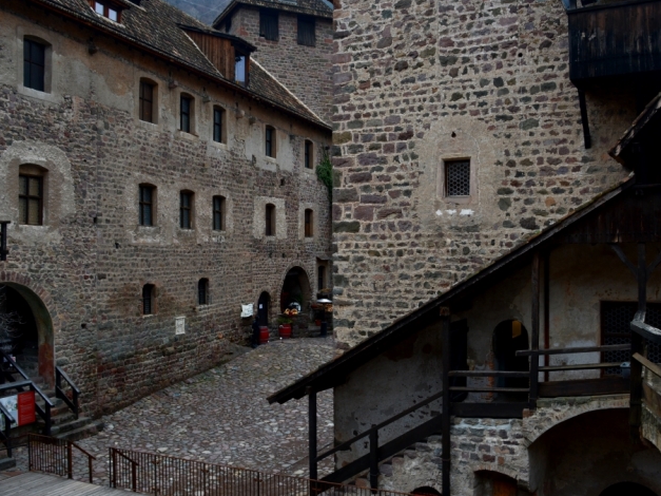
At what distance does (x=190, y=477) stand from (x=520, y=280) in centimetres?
746

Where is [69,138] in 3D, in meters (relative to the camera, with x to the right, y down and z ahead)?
(-6.34, -2.65, 16.36)

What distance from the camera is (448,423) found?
8915 mm

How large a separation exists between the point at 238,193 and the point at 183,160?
10.8ft

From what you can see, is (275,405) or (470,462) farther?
(275,405)

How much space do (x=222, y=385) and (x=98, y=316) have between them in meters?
4.59

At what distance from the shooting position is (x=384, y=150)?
446 inches

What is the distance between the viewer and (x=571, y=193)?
992cm

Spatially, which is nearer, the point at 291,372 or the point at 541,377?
the point at 541,377

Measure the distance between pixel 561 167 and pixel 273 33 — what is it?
76.4ft

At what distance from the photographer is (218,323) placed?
22496 mm

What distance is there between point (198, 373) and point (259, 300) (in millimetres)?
5213

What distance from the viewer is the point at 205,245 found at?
71.1 ft

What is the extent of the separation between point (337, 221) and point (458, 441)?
4444mm

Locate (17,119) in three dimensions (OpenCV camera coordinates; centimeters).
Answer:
(-691, -283, 1496)

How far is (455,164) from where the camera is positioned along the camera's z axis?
35.7 ft

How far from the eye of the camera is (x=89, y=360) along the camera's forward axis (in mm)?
16825

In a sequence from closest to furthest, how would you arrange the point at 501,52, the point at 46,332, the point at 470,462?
the point at 470,462
the point at 501,52
the point at 46,332

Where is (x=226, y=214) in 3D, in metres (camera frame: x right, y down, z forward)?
(-3.56, -1.14, 22.78)

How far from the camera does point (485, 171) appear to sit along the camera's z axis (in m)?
10.5

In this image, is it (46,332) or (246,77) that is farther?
(246,77)

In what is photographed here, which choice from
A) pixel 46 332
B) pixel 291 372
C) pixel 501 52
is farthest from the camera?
pixel 291 372

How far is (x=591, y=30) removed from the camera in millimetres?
8844
